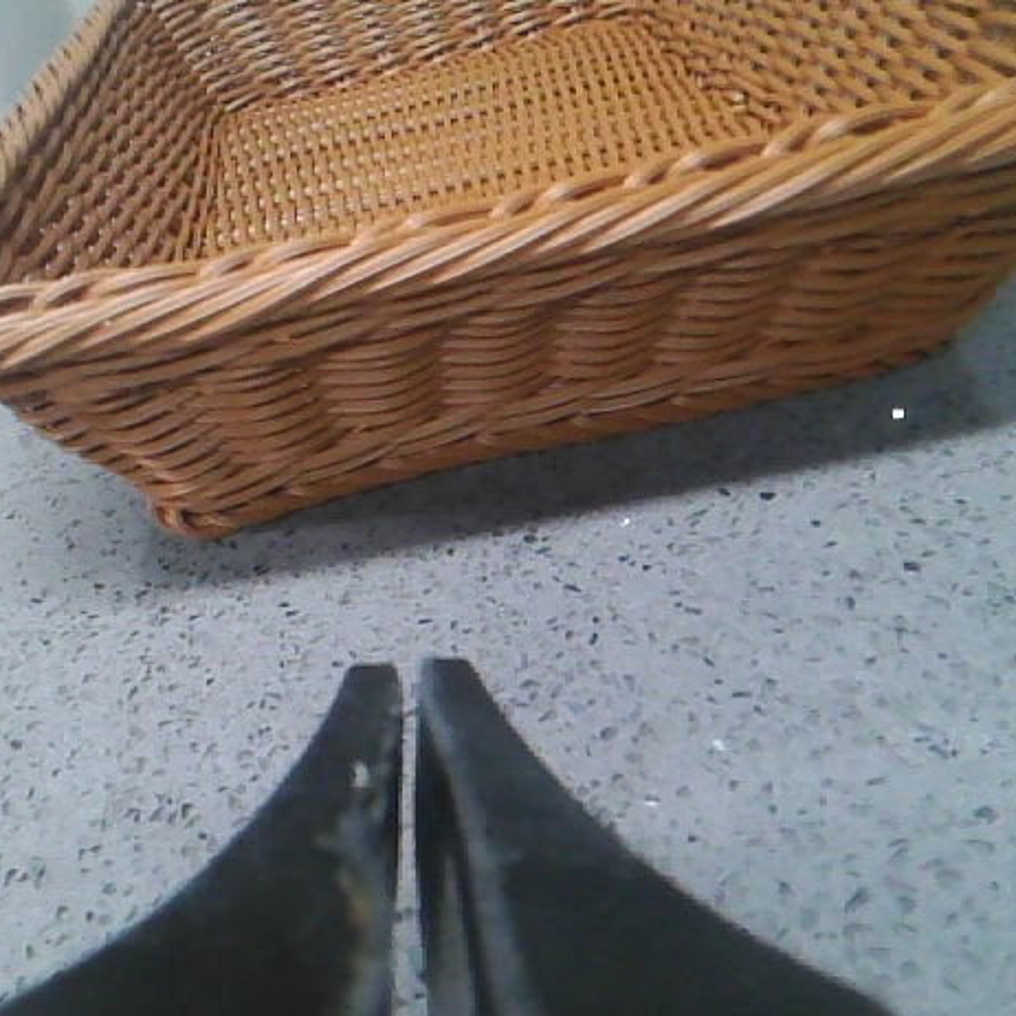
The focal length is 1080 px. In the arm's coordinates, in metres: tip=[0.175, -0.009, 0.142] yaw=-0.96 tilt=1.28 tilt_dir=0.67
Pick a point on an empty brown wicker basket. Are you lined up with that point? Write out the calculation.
Empty brown wicker basket: pixel (421, 330)
Going straight down, the gripper lands at: (442, 984)
Error right in the picture ≈ 0.006 m
Error up in the picture ≈ 0.090 m
Picture right, in the arm's axes = (cos(yaw), sin(yaw)) = (cos(-0.96), sin(-0.96)) = (0.574, -0.819)
Picture up, in the arm's axes = (-sin(yaw), cos(yaw)) = (0.819, 0.574)
Move = error right × picture right + error up × picture up = 0.006 × (0.574, -0.819) + 0.090 × (0.819, 0.574) = (0.077, 0.047) m
Goal = tip + move = (0.175, -0.009) + (0.077, 0.047) = (0.252, 0.038) m
Distance to move = √(0.077² + 0.047²) = 0.090 m
Lined up (within 0.02 m)? 0.090 ≥ 0.02, so no
